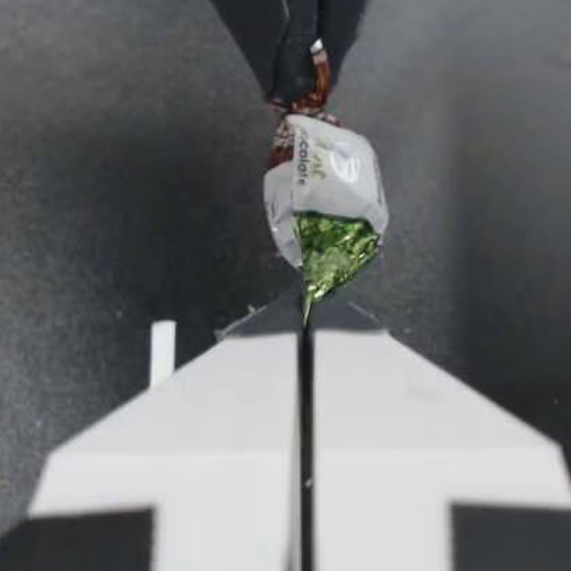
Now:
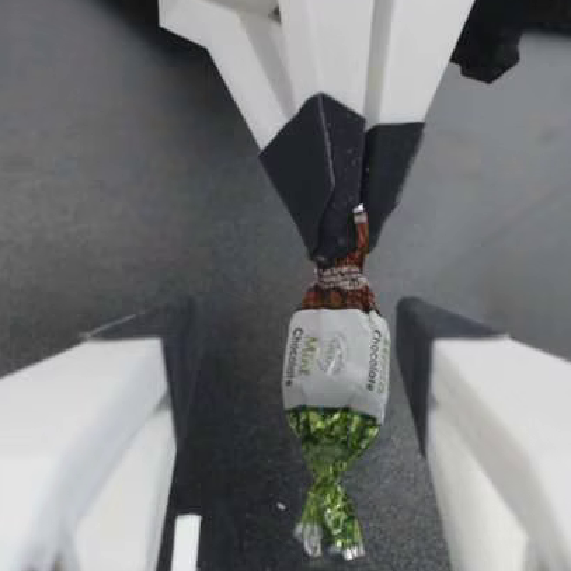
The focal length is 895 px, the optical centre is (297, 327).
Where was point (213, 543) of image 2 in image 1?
[189, 347]
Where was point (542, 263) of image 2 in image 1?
[511, 50]
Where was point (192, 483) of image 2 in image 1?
[167, 289]
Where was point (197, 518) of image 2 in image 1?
[172, 323]
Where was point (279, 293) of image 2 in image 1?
[243, 96]
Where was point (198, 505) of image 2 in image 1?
[173, 312]
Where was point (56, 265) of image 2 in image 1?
[13, 74]
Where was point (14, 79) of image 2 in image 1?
out of view
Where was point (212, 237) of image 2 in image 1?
[171, 36]
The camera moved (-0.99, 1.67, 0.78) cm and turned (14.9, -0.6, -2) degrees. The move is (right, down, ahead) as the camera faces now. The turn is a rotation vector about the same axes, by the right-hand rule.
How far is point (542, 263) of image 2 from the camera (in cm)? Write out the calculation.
In image 1: (511, 50)
Lens distortion: small
Without the rotation = (511, 50) rotated by (-14.9, 0.6, 2) degrees = (517, 298)
Disparity in y = 298 - 263 = 35 px
Pixels from centre = 298 - 327 = -29 px
Depth = (focal length × move down - pixels from centre × move ahead) / disparity = (895 × 1.67 - (-29) × 0.78) / 35 = (1494.65 - (-22.62)) / 35 = 1517.27 / 35 = 43.4 cm
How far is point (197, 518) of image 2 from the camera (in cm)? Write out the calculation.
In image 1: (172, 323)
Lens distortion: small
Without the rotation = (172, 323) rotated by (-14.9, 0.6, 2) degrees = (174, 556)
Disparity in y = 556 - 518 = 38 px
Pixels from centre = 556 - 327 = 229 px
Depth = (focal length × move down - pixels from centre × move ahead) / disparity = (895 × 1.67 - 229 × 0.78) / 38 = (1494.65 - 178.62) / 38 = 1316.03 / 38 = 34.6 cm
